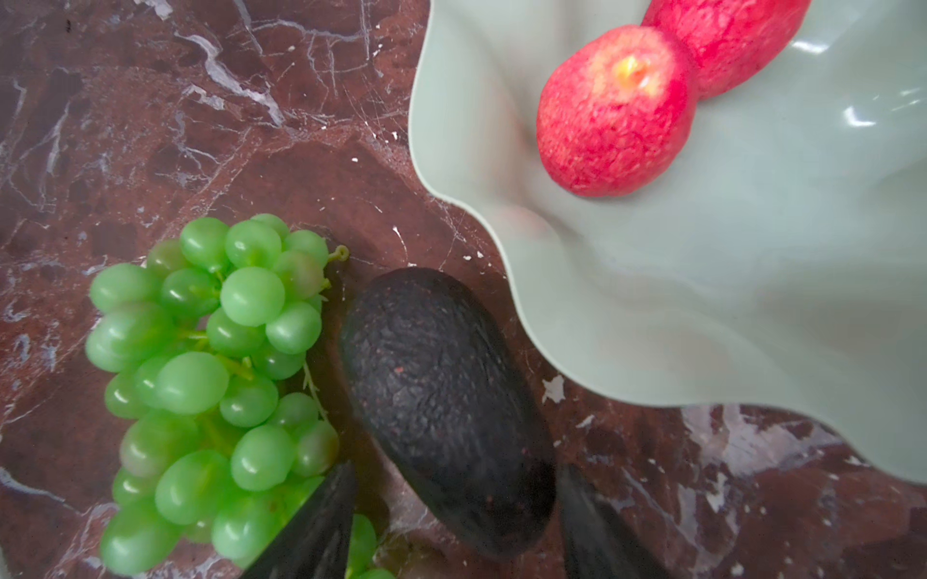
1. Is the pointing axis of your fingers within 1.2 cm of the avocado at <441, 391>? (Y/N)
N
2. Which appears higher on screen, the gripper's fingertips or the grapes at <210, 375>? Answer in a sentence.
In the image, the grapes at <210, 375> appears higher than the gripper's fingertips.
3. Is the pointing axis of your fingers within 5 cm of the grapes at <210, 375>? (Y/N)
N
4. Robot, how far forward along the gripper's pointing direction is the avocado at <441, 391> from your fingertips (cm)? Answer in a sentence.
Ignoring sideways offset, the avocado at <441, 391> is ahead of the fingertips along the approach axis by 0.8 cm.
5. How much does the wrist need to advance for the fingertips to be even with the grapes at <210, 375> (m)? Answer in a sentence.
The fingertips would draw level with the grapes at <210, 375> after a forward move of 0.020 m.
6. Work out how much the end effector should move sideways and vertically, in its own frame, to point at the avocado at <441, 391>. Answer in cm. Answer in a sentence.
In the tool frame, pointing the fingers straight at the avocado at <441, 391> calls for a shift of 0.2 cm left and 2.3 cm up.
